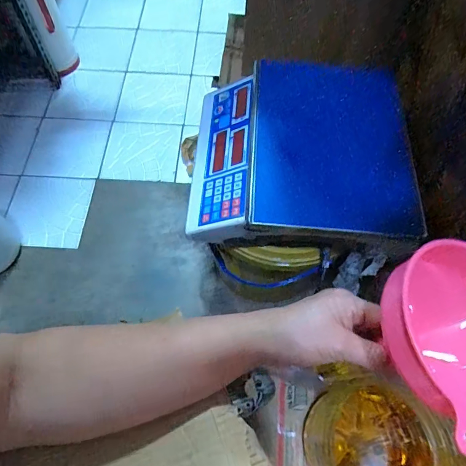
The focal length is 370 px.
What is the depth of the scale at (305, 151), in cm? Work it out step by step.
Endpoints: (187, 202), (421, 201)
Physical size ≈ 36.1 cm
Apparent size = √((421 - 187)² + (202 - 201)²) = 234 px
Depth = focal length · physical size / apparent size = 370 · 36.1 / 234 = 57.1 cm
